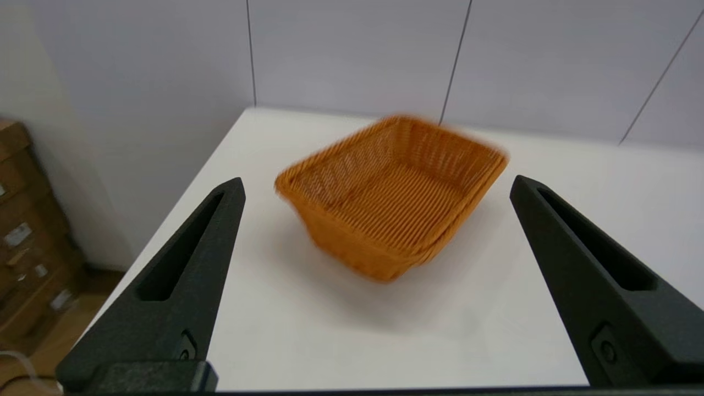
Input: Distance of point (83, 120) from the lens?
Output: 811 millimeters
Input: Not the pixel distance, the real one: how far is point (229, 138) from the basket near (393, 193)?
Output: 310 millimeters
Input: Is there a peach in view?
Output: nope
